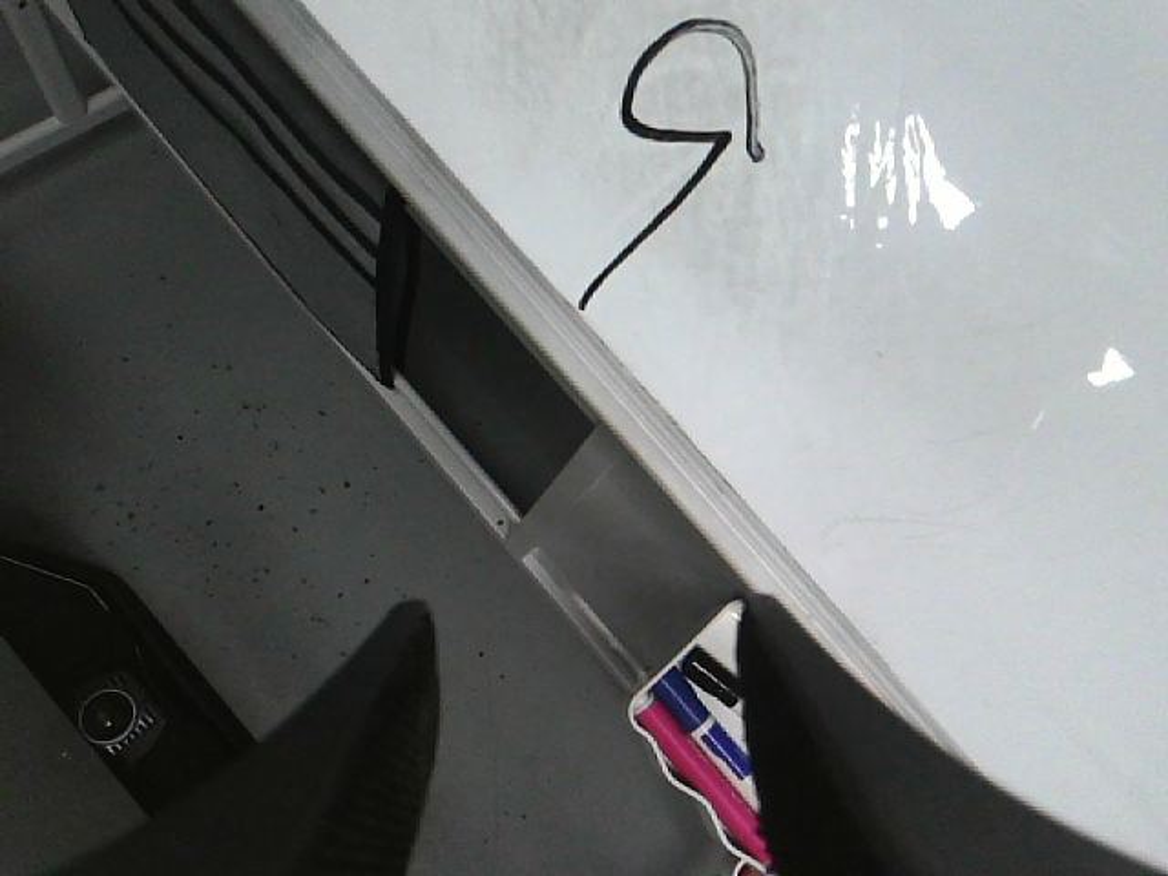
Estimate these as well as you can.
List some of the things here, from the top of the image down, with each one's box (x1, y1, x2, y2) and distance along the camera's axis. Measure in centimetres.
black bent wire: [173, 0, 380, 217], 48.0 cm
black marker: [683, 646, 741, 708], 44.8 cm
blue marker: [652, 666, 757, 810], 43.9 cm
pink marker: [635, 699, 772, 867], 43.2 cm

